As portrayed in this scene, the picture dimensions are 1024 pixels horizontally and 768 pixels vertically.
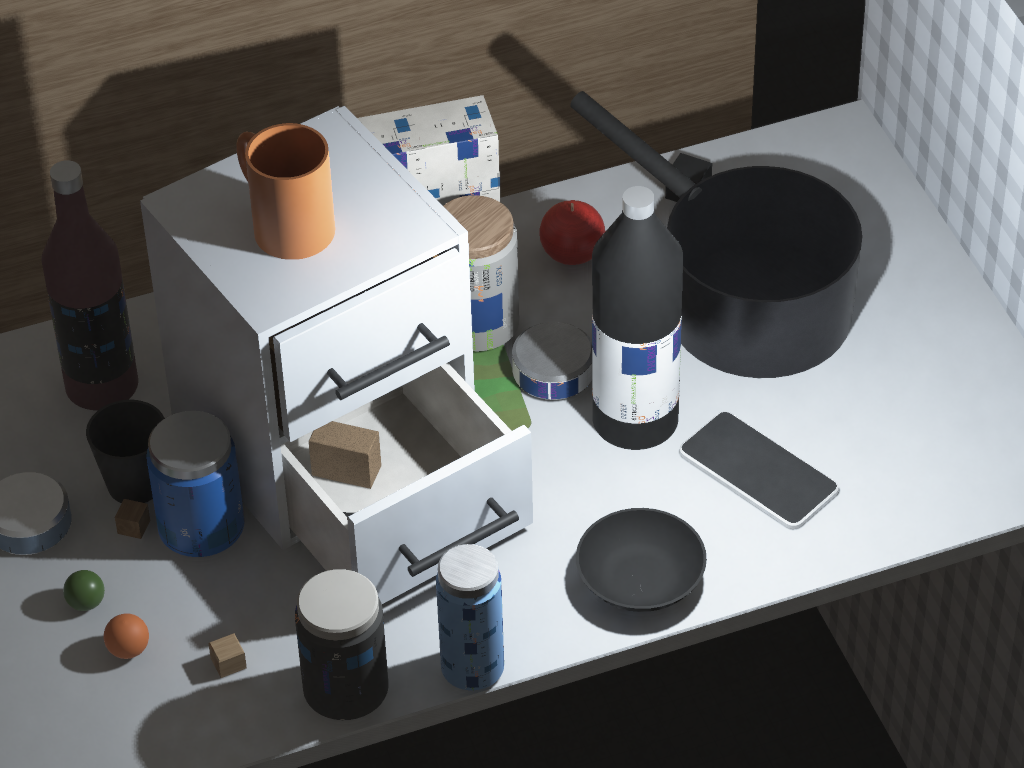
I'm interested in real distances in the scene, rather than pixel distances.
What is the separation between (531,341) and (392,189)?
1.003 ft

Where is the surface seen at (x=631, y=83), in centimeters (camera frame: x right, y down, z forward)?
(14.7, -36.9, 382.9)

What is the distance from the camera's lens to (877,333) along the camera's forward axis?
3253 mm

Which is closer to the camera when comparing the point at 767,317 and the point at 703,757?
the point at 767,317

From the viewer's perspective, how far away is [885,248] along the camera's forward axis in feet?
10.952

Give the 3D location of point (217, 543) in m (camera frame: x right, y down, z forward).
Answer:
(-0.288, 0.156, 3.049)

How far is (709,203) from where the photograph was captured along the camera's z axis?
3.275m

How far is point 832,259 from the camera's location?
329.6 centimetres

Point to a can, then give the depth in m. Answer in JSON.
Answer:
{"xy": [32, 513], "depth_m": 3.061}

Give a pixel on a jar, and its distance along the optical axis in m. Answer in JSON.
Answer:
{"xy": [341, 645], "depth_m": 2.838}

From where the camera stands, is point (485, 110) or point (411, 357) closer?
point (411, 357)

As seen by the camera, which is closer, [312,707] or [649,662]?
[312,707]

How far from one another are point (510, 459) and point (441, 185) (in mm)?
360

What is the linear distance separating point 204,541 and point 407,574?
0.207 m

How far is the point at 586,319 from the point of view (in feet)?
10.745

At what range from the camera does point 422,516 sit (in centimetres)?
295.1

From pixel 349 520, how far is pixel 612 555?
0.292 m

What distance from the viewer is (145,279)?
12.359 feet

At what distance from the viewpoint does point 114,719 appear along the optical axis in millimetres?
2932
